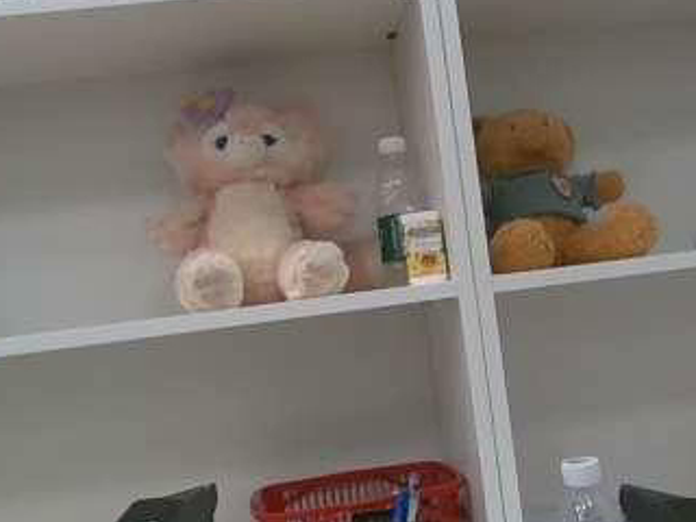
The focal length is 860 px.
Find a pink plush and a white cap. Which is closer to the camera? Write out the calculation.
Pink plush: at (262, 218), depth ~ 98.7 cm
White cap: at (579, 473), depth ~ 71.6 cm
Comparison: 71.6 < 98.7
Answer: white cap
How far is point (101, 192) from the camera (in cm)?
110.2
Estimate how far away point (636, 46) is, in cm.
118.0
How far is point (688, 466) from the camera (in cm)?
118.4
